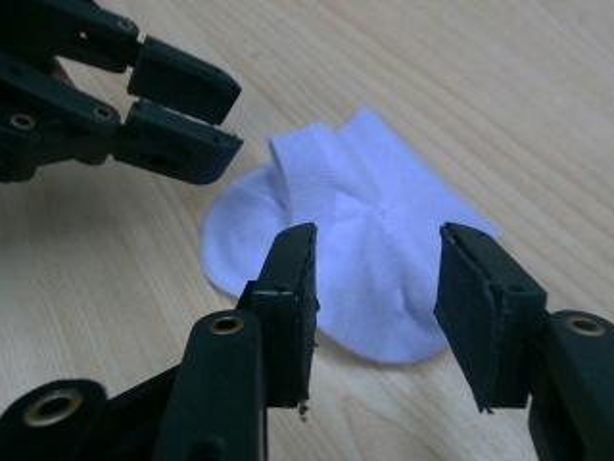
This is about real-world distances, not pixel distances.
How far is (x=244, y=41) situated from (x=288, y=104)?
68mm

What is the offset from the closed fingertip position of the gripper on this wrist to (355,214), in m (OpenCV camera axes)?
(0.000, -0.012, 0.043)

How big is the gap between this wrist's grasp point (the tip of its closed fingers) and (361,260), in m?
0.038

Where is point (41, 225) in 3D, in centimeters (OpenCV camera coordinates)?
(-12.1, -0.2, 20.2)

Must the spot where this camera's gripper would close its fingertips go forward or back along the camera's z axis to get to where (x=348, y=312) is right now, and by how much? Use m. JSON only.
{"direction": "forward", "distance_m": 0.035}

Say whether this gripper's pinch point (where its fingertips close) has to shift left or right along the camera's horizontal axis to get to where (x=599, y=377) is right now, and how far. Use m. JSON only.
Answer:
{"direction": "right", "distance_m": 0.021}

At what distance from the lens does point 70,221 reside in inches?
7.90

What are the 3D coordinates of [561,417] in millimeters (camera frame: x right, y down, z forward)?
(39, 29, 61)

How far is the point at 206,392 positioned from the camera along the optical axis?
0.056m

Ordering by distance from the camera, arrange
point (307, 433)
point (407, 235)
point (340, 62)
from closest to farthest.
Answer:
point (307, 433) < point (407, 235) < point (340, 62)

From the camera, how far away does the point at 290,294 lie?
71mm

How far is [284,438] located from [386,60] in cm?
19.5

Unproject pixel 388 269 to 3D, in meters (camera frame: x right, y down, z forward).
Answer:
(0.031, 0.015, 0.153)

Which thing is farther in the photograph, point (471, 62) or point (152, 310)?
point (471, 62)

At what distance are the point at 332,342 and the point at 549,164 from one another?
4.87 inches

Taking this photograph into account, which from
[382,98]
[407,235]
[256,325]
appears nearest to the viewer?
[256,325]

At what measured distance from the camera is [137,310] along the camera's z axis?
0.170 metres

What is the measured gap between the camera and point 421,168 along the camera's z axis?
6.54 inches

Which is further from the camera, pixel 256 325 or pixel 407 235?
pixel 407 235

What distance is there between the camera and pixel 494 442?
125mm

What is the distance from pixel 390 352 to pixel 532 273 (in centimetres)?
6.3

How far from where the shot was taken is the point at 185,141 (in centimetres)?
14.9

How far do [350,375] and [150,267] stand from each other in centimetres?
9.4

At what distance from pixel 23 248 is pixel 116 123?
3.92 inches

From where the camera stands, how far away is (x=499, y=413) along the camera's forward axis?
129 millimetres

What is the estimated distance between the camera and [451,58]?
223 millimetres

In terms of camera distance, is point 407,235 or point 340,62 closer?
point 407,235
